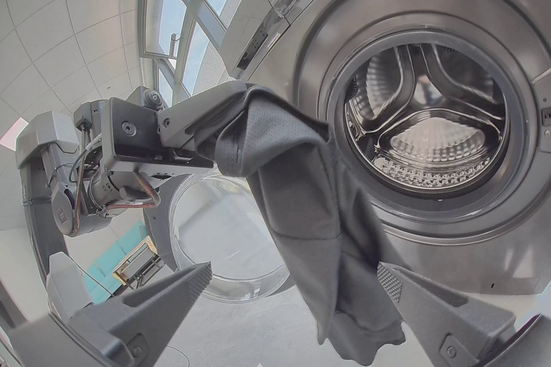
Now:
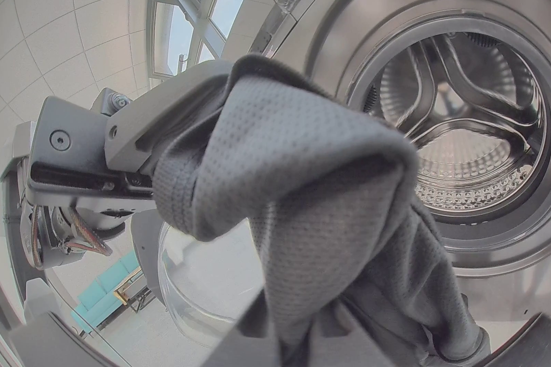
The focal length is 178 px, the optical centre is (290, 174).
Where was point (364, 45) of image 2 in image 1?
[345, 48]
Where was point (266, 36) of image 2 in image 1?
[264, 30]
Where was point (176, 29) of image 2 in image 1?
[169, 8]
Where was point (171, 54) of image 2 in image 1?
[162, 32]
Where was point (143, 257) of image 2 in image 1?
[154, 226]
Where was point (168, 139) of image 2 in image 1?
[207, 127]
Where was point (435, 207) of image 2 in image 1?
[410, 185]
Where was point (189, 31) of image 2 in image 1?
[182, 10]
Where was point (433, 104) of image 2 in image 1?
[413, 94]
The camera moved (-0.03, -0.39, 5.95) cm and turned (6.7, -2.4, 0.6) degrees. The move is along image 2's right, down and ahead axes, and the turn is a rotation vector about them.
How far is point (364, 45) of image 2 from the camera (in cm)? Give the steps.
Same point in image 1: (345, 48)
Lens distortion: too large to triangulate
Estimated depth ≈ 17.0 cm
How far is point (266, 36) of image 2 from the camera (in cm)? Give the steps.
Same point in image 1: (264, 30)
Lens distortion: too large to triangulate
Estimated depth ≈ 22.5 cm
